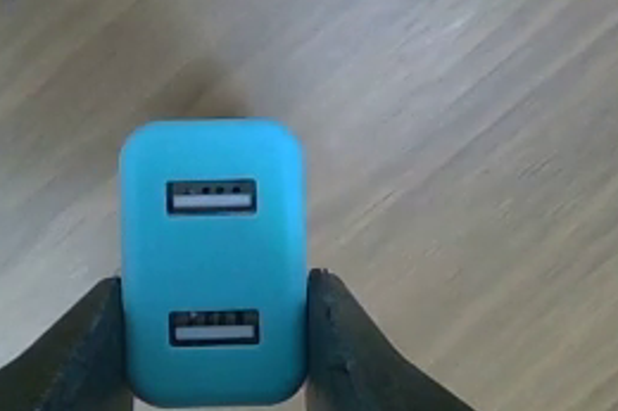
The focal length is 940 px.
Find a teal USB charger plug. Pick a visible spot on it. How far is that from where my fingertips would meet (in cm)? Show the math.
Where the fingertips would meet: pixel (220, 302), depth ≈ 14.9 cm
Teal USB charger plug: pixel (215, 226), depth ≈ 13.1 cm
Forward = object depth - fingertip depth = 13.1 - 14.9 = -1.8 cm
Right of the fingertips ≈ 0.0 cm
Down from the fingertips ≈ -1.3 cm
Distance = sqrt(forward^2 + right^2 + down^2) = sqrt((-1.8)^2 + 0.0^2 + (-1.3)^2) = 2.2 cm
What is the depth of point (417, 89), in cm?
19.7
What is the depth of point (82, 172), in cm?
18.8
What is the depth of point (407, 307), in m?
0.213
